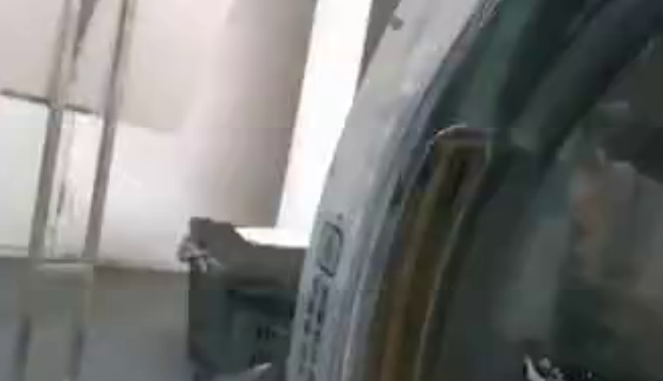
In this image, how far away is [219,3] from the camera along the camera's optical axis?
1.586 metres

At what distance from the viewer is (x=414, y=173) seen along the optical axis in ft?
0.834

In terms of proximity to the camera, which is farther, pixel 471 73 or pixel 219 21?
pixel 219 21

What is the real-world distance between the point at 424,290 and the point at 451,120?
2.75 inches

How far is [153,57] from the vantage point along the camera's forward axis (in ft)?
4.987

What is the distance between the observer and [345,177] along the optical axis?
28.9cm

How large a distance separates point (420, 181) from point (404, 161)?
1.0 centimetres

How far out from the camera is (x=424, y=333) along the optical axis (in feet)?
0.880

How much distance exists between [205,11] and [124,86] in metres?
0.259

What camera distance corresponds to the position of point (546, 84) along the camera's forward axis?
0.243 metres

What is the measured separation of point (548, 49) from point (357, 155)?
0.089 meters

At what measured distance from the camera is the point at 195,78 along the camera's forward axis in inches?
63.99

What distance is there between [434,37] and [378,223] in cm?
7.5

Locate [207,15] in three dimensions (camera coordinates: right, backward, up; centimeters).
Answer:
(-28.5, -157.6, 40.6)

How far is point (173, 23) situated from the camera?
1519mm

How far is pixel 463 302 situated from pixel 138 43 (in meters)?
1.348

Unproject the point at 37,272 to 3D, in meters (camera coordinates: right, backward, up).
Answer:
(-0.589, -1.358, -0.166)

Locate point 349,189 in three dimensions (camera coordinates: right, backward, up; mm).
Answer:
(8, -285, 0)

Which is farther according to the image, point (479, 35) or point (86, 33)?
point (86, 33)

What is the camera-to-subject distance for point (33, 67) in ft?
4.401
